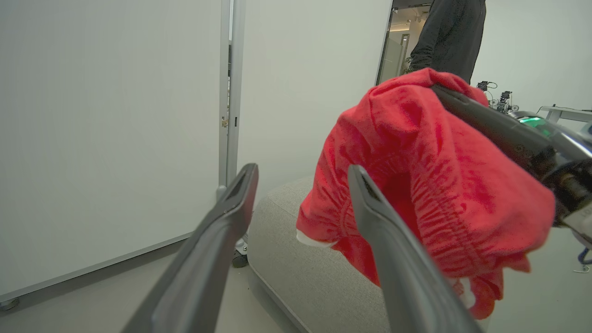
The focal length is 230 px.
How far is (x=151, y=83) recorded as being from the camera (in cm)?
60.8

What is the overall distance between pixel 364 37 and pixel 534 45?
3.697m

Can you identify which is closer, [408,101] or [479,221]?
[479,221]

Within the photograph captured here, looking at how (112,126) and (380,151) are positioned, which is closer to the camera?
(380,151)

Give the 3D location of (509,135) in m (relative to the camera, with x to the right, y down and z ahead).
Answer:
(0.124, -0.013, 0.130)

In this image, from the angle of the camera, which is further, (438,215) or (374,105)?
(374,105)

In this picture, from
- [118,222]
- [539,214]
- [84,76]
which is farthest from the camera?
[118,222]

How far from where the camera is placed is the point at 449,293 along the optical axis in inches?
2.18

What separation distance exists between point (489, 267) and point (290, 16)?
98.2 centimetres

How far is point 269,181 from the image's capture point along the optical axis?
103.6 centimetres

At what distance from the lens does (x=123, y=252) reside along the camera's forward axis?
673 mm

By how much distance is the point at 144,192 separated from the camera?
0.672 meters

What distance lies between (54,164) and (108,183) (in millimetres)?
125

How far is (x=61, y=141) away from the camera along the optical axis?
1.656 feet

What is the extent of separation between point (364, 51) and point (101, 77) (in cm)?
120.6

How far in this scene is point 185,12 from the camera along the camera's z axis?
24.26 inches

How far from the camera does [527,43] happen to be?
10.341 ft

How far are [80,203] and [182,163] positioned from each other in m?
0.275

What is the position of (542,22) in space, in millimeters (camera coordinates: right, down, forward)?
(3460, -1933, 3001)

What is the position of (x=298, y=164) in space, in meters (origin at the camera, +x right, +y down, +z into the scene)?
(0.000, 0.032, 1.148)

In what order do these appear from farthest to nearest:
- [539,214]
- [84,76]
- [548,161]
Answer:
1. [84,76]
2. [548,161]
3. [539,214]

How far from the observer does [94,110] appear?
53.5cm

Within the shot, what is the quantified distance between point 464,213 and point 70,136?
74.9 cm
